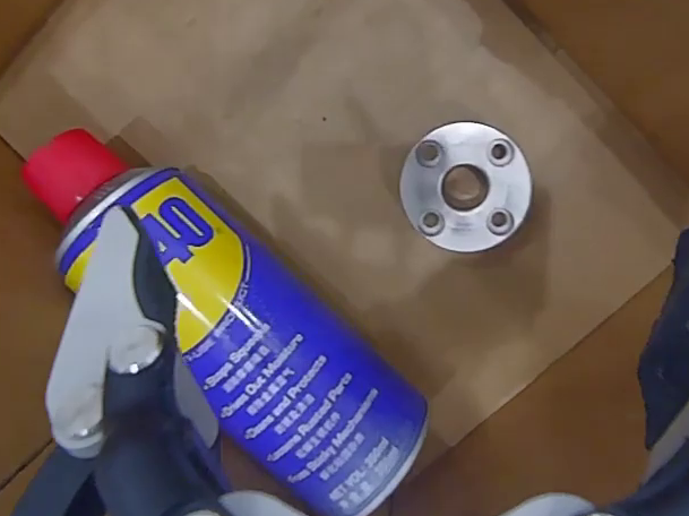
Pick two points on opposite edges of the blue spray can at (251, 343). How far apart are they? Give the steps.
Real size ≈ 19.4 cm
Endpoints: (40, 148), (400, 481)
Size in the image = √((400 - 40)² + (481 - 148)²) = 490 px
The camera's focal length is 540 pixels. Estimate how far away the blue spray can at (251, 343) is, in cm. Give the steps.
Distance = focal length · real size / size in the image = 540 · 19.4 / 490 = 21.4 cm
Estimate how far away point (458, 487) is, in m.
0.245
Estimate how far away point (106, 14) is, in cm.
24.9
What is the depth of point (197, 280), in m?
0.204
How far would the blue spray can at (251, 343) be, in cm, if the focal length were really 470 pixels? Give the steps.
Distance = focal length · real size / size in the image = 470 · 19.4 / 490 = 18.6 cm
